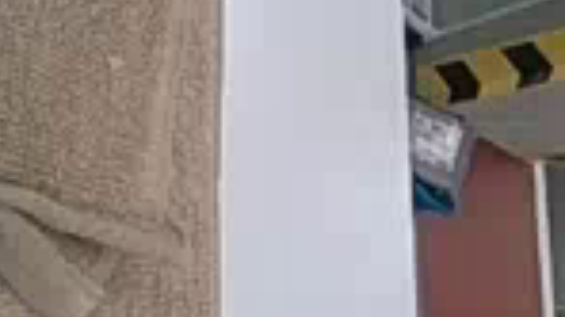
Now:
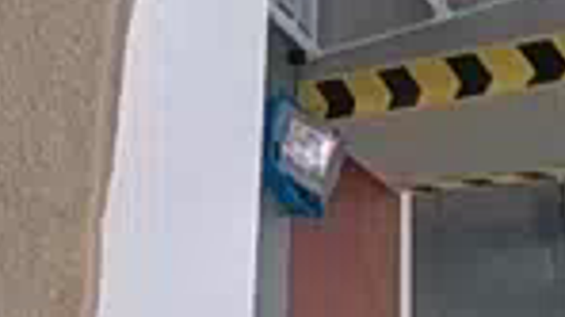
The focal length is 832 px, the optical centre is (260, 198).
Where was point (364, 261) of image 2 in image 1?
[500, 239]
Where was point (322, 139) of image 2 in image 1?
[447, 130]
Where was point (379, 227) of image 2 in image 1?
[513, 202]
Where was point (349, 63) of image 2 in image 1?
[468, 42]
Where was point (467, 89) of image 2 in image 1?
out of view
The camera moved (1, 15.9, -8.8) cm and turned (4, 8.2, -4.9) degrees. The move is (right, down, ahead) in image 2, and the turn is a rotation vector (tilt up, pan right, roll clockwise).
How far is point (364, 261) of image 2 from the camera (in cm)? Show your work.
In image 1: (500, 239)
Lens distortion: small
Corrected for the turn = (500, 239) rotated by (-4, -8.2, 4.9) degrees = (370, 310)
Disparity in y = 310 − 261 = 49 px
Pixels from centre = 310 − 198 = 112 px
Depth = (focal length × move down − pixels from centre × move ahead) / disparity = (832 × 15.9 − 112 × (-8.8)) / 49 = (13228.8 − (-985.6)) / 49 = 14214.4 / 49 = 290.1 cm
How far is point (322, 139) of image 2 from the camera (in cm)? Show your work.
In image 1: (447, 130)
Lens distortion: small
Corrected for the turn = (447, 130) rotated by (-4, -8.2, 4.9) degrees = (327, 200)
Disparity in y = 200 − 139 = 61 px
Pixels from centre = 200 − 198 = 2 px
Depth = (focal length × move down − pixels from centre × move ahead) / disparity = (832 × 15.9 − 2 × (-8.8)) / 61 = (13228.8 − (-17.6)) / 61 = 13246.4 / 61 = 217.2 cm
